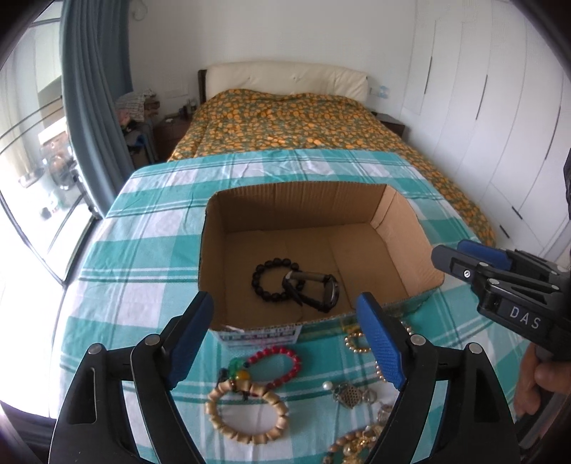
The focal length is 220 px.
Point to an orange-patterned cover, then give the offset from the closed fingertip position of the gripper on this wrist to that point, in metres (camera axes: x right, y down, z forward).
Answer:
[292, 121], offset (0.075, -0.959, 1.479)

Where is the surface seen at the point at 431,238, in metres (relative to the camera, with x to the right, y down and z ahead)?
(0.307, 0.004, 0.383)

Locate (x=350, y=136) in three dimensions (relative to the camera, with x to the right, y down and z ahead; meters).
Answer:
(0.504, -0.745, 1.476)

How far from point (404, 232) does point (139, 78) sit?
2.667m

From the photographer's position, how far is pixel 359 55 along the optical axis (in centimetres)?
167.6

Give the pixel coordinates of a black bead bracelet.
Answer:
(266, 271)

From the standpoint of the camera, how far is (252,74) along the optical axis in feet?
5.399

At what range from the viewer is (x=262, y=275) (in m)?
0.312

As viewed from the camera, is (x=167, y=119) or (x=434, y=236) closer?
(x=434, y=236)

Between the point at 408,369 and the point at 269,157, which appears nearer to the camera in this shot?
the point at 408,369

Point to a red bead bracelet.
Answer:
(285,357)

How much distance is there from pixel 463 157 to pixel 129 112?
10.236 feet

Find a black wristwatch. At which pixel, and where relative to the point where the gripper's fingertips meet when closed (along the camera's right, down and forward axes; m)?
(321, 289), offset (0.054, 0.039, 0.168)

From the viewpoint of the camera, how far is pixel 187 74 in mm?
1620

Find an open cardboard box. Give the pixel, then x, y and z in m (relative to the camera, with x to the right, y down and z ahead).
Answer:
(393, 214), at (0.184, -0.037, 0.338)

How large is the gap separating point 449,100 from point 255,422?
8.536 feet

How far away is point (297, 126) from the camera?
155.4 cm

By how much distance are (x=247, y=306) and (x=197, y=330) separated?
0.637ft

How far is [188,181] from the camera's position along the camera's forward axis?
494 millimetres

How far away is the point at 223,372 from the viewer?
211mm

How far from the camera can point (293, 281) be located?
29.5 cm

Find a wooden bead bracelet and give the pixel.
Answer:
[246, 410]

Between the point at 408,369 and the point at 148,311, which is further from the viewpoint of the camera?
the point at 148,311
